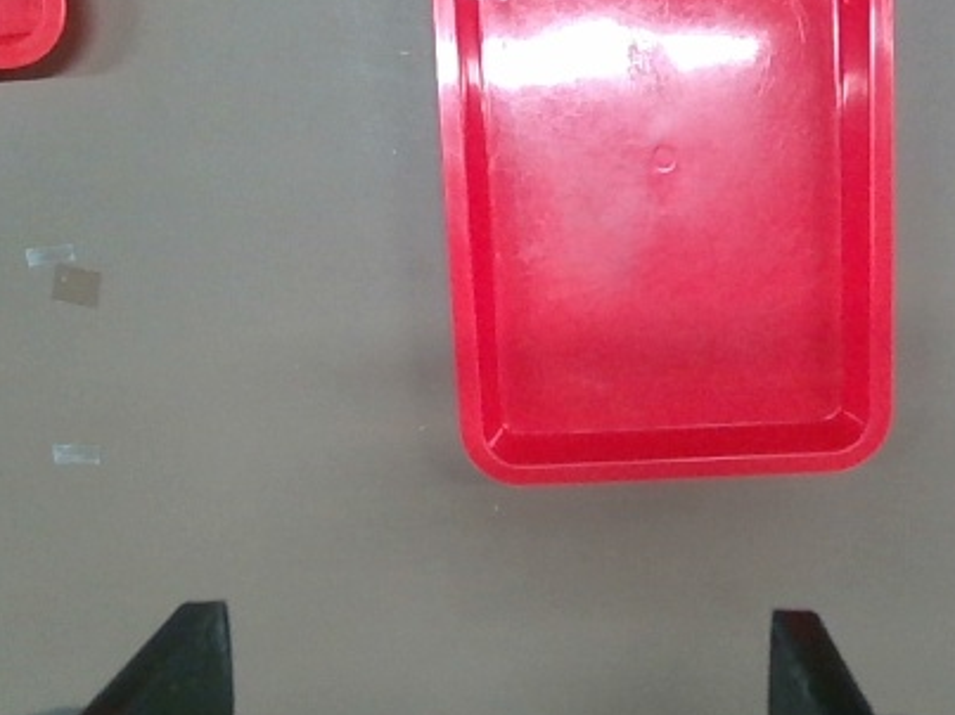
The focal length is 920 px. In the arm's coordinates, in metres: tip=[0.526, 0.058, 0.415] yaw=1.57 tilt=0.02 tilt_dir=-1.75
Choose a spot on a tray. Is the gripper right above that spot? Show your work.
Tray: pixel (667, 84)
Going straight down, the gripper lands at: (561, 316)
Gap right in the image ≈ 0.066 m
Gap up in the image ≈ 0.141 m
Image right, in the arm's axes = (cos(yaw), sin(yaw)) = (cos(1.57), sin(1.57)) = (0.001, 1.000)
Image up, in the arm's axes = (-sin(yaw), cos(yaw)) = (-1.000, 0.001)
Move = gap right · image right + gap up · image up = 0.066 · (0.001, 1.000) + 0.141 · (-1.000, 0.001) = (-0.141, 0.066) m
New position = tip + move = (0.526, 0.058) + (-0.141, 0.066) = (0.385, 0.124) m
Distance to move = √((-0.141)² + 0.066²) = 0.156 m
Lined up (within 0.02 m)? 0.156 ≥ 0.02, so no
